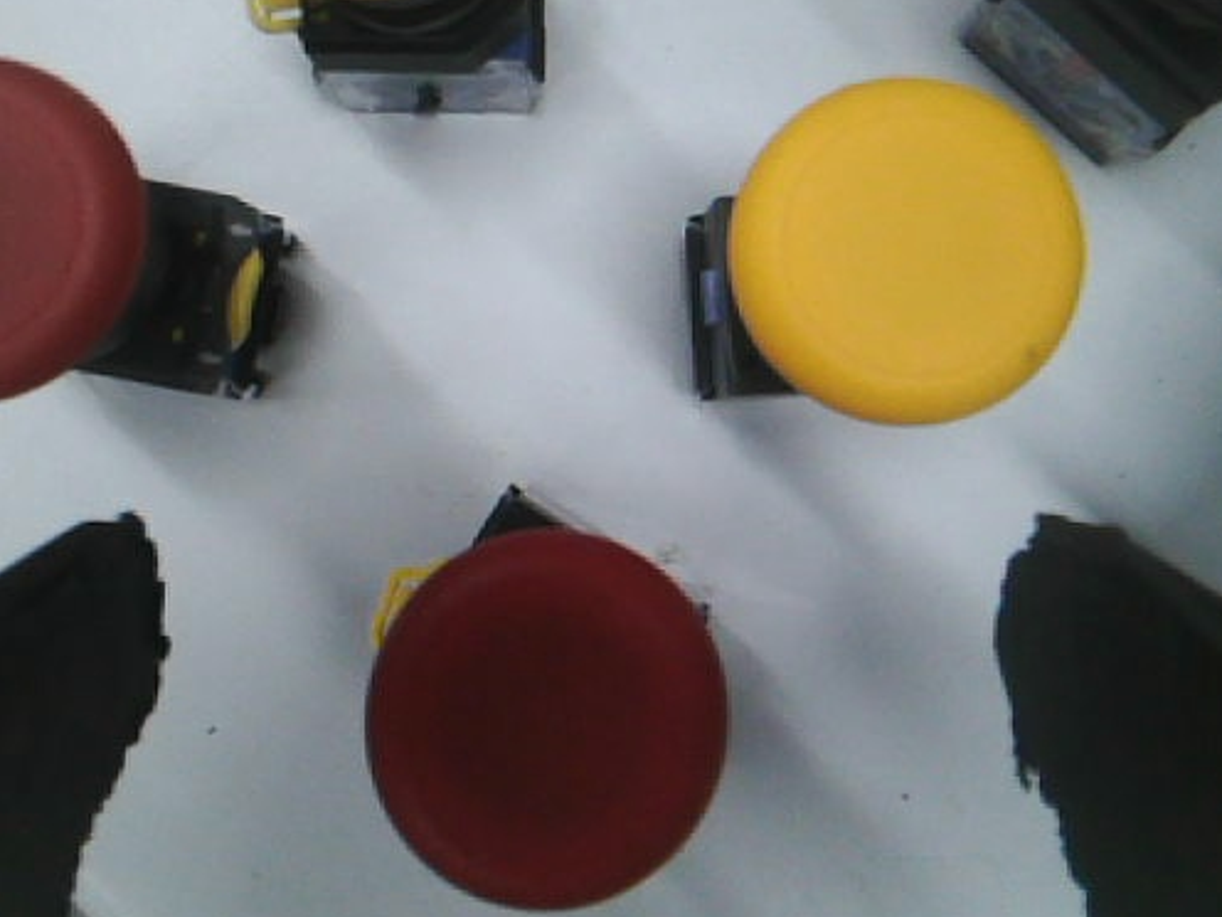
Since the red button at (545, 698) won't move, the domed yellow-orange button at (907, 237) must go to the left in the image to meet it.
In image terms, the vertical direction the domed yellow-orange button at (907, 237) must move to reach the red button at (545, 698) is down.
